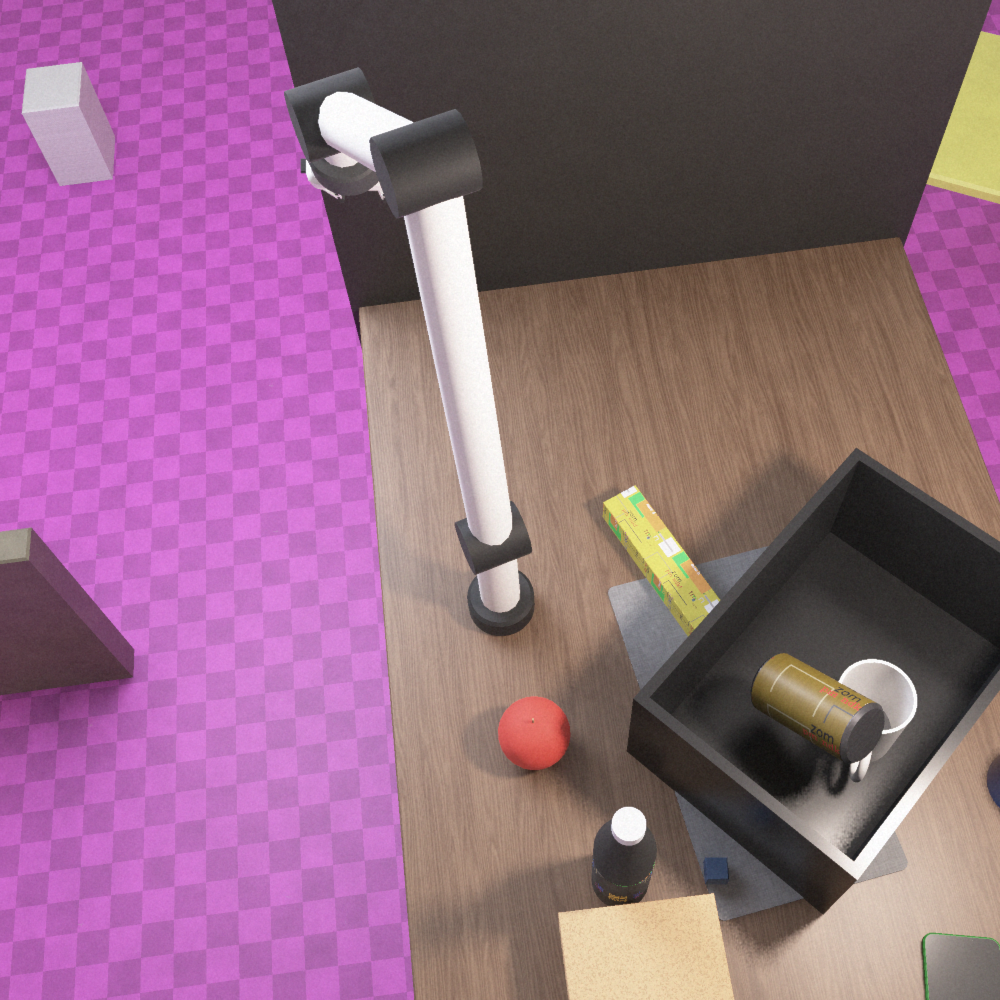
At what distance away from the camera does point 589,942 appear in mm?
1160

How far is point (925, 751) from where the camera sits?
130.3 centimetres

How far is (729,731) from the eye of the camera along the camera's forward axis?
1.325 meters

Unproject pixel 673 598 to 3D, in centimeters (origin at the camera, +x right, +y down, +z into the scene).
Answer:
(19.8, 11.2, 136.6)

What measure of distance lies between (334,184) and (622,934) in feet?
2.488

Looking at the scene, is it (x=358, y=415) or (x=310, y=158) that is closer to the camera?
(x=310, y=158)

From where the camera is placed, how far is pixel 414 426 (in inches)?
60.91

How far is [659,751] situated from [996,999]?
1.314 feet

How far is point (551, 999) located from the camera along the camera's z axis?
1.204 metres

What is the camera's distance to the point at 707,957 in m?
1.148

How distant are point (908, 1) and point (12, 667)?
1.822 m

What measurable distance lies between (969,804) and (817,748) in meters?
0.165

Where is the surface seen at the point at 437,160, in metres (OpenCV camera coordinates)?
(-0.043, -0.236, 0.833)

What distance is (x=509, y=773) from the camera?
4.326 feet

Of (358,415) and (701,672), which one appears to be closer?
(701,672)

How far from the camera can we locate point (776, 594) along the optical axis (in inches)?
55.21

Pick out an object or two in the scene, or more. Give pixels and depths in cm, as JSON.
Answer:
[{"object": "bottle", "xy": [623, 858], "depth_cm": 109.8}, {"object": "can", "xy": [818, 707], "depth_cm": 117.1}]

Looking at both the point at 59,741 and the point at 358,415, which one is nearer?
the point at 59,741
